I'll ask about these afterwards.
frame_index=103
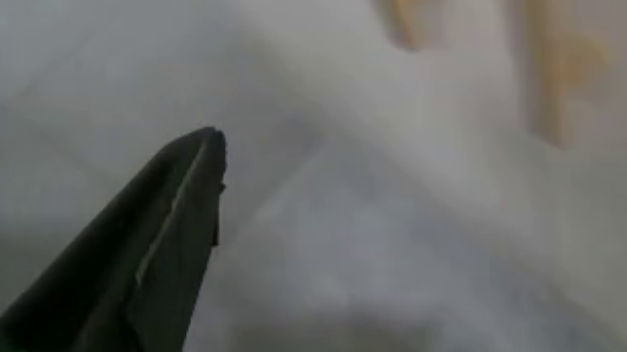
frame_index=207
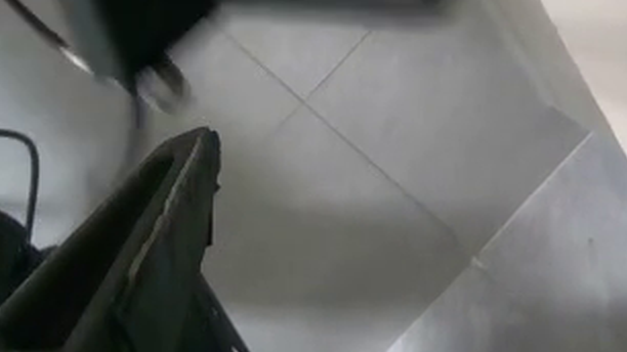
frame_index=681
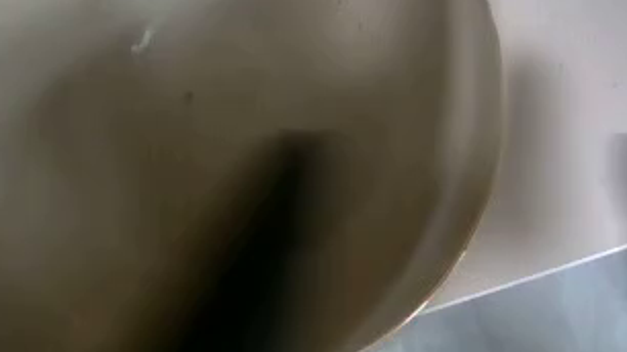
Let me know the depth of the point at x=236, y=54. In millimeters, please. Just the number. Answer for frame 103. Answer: 729
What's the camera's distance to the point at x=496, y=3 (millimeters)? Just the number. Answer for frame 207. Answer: 630
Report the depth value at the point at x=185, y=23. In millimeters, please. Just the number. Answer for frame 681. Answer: 171
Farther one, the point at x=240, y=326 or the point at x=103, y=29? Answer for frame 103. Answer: point at x=240, y=326
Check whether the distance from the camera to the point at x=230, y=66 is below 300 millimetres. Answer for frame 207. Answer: no
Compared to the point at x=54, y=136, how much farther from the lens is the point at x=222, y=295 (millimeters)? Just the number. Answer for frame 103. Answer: 303
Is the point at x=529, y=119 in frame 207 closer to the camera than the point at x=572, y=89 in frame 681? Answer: no
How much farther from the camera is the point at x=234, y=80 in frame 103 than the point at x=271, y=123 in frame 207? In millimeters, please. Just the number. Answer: 115
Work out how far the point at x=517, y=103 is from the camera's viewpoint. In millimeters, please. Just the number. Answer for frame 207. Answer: 717
